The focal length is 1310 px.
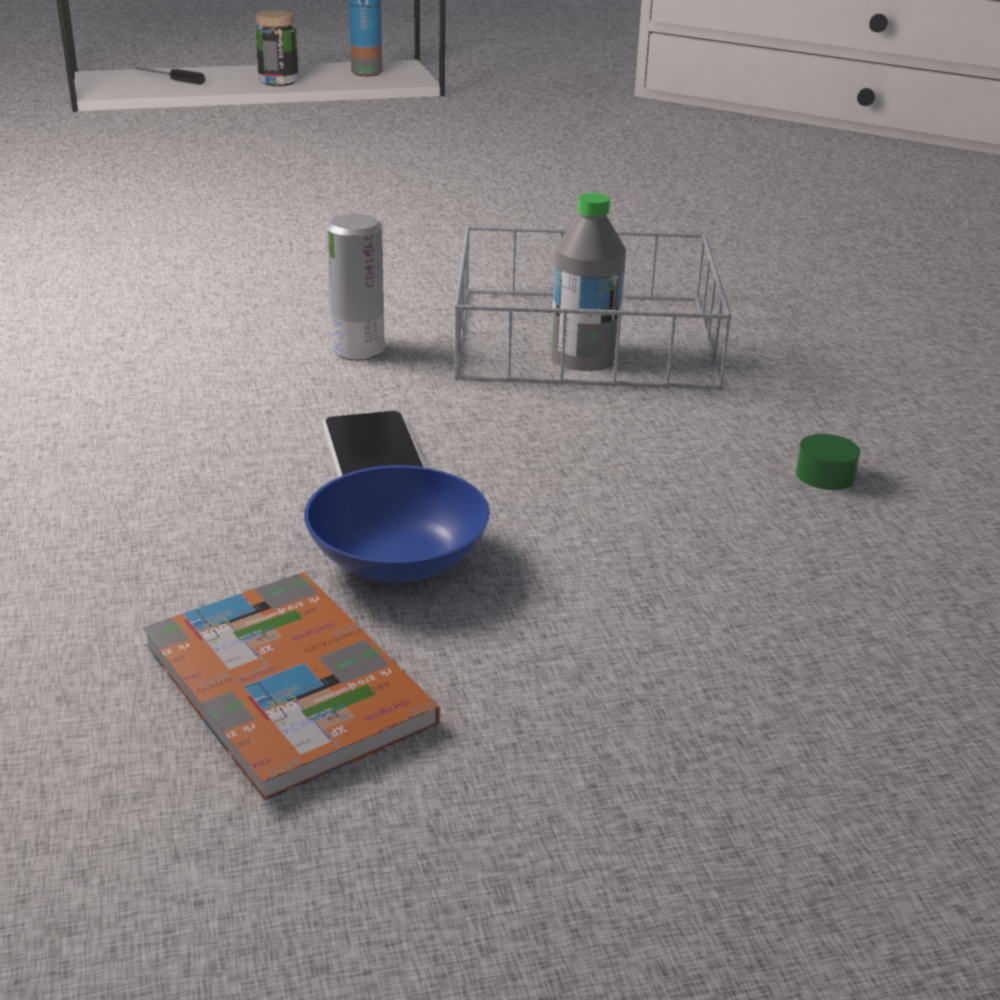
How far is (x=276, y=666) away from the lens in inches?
33.43

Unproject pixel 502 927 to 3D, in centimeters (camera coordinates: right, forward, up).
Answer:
(0.1, 69.0, -22.6)

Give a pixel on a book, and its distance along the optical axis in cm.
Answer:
[289,682], 83.6 cm

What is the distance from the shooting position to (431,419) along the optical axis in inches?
46.62

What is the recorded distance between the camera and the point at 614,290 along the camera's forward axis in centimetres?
124.5

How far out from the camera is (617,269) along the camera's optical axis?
1.236 metres

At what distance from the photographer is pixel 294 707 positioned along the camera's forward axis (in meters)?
0.815

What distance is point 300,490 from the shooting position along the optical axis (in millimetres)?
1071

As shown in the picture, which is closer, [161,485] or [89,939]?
[89,939]

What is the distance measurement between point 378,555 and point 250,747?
0.771 ft

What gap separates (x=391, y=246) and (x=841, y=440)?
0.667 m

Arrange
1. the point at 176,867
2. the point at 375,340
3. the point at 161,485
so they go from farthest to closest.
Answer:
1. the point at 375,340
2. the point at 161,485
3. the point at 176,867

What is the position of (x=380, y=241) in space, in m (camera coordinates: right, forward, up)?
(-0.113, 1.239, 0.245)

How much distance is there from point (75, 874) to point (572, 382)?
691 mm

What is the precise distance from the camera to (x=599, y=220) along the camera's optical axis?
4.011 ft

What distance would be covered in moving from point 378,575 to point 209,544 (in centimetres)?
15.6

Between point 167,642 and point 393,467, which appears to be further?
point 393,467

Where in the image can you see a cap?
[827, 461]

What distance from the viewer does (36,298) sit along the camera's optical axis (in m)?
1.401
